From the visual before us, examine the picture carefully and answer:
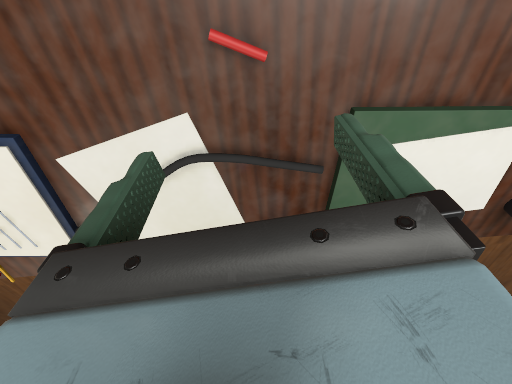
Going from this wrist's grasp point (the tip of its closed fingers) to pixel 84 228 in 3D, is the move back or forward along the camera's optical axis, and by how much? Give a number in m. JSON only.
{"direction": "back", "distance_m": 0.049}

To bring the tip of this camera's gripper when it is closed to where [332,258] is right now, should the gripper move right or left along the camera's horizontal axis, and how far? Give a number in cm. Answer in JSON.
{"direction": "right", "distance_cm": 2.5}

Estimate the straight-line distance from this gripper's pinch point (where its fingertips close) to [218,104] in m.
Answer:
0.314

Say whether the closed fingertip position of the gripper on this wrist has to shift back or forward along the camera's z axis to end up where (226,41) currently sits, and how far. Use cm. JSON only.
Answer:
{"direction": "forward", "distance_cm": 20.6}

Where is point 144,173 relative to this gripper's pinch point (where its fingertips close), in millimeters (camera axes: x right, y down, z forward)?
(-55, 17, -16)

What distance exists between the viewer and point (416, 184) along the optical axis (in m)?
0.084

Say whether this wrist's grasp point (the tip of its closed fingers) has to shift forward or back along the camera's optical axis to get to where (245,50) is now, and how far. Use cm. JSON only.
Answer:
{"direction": "forward", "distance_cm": 21.4}

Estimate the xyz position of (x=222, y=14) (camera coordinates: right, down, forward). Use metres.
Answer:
(-0.049, -0.258, 0.349)

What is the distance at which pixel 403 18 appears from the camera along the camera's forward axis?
0.357 metres

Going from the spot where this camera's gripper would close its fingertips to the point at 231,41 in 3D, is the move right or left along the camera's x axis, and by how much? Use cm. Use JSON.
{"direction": "left", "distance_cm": 2.9}

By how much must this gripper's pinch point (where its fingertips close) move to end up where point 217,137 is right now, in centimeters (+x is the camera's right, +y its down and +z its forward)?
(-6.8, -7.9, 32.0)

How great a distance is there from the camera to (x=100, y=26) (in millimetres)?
353

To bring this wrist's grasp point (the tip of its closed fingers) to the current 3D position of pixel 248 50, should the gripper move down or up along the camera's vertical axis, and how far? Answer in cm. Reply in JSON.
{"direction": "up", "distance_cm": 18.8}

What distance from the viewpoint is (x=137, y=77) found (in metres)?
0.398

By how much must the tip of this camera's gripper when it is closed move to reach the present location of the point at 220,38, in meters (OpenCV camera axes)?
(-0.045, -0.199, 0.204)

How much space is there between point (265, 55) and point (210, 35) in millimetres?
86

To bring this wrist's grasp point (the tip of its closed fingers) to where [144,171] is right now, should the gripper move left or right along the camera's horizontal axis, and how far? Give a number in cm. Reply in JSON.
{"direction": "left", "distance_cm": 5.5}

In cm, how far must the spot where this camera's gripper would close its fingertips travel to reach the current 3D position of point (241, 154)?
35.0
